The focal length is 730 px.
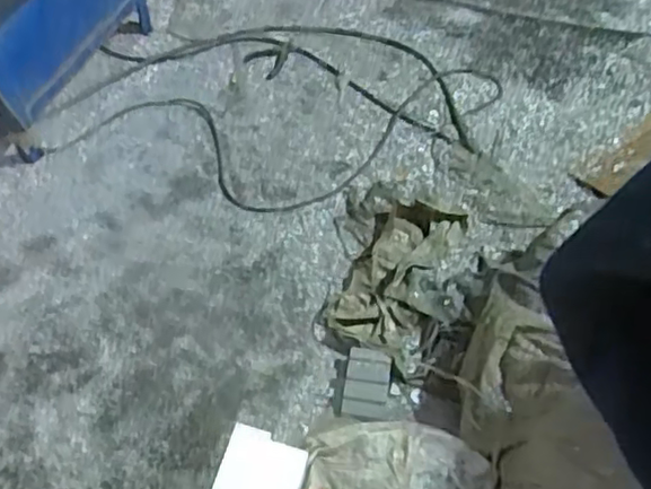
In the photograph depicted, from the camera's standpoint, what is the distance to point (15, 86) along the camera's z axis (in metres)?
1.38

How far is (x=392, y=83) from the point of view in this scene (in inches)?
65.60

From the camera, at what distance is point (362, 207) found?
4.842 ft

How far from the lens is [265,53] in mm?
1708

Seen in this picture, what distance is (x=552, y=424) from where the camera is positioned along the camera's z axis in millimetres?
1033

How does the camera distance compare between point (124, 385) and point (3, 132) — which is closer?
point (124, 385)

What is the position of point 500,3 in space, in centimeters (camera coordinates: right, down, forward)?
(43.7, -60.5, 188.7)

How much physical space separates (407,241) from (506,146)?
0.33 m

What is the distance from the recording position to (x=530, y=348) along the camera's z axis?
114.8 cm

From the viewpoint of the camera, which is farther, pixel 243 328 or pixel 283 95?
pixel 283 95

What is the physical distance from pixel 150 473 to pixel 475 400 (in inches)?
20.86

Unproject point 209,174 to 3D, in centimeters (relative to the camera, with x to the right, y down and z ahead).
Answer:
(-24.5, -14.8, 153.0)

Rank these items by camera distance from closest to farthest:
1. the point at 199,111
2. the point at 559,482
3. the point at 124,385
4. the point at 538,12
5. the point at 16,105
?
the point at 559,482, the point at 124,385, the point at 16,105, the point at 199,111, the point at 538,12

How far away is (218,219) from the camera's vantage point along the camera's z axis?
4.796 ft

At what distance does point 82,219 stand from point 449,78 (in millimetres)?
873

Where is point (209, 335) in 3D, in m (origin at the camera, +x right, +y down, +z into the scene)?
(-0.208, 0.164, 1.299)

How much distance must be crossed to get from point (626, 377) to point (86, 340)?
4.028 feet

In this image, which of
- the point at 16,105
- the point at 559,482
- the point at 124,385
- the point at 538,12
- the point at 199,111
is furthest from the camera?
the point at 538,12

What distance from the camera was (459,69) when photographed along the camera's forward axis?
68.72 inches

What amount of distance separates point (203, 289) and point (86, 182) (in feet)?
1.25

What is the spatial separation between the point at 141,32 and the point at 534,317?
1139mm

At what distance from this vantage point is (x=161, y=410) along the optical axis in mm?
1220

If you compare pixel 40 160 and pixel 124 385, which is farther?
pixel 40 160
